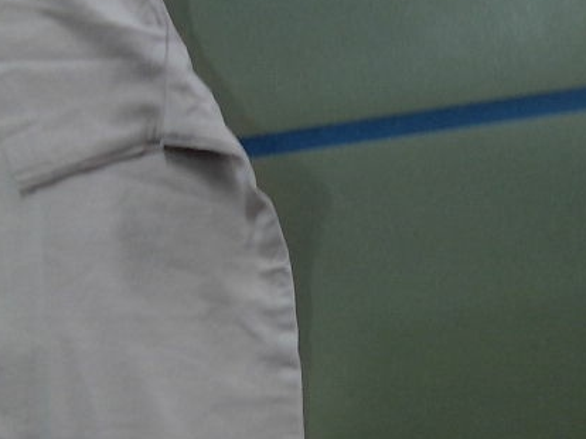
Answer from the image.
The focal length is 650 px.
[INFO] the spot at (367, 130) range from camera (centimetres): 27
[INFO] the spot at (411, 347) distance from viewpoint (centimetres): 26
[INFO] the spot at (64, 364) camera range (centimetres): 30
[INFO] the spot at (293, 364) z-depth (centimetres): 27
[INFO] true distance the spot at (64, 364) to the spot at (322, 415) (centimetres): 12
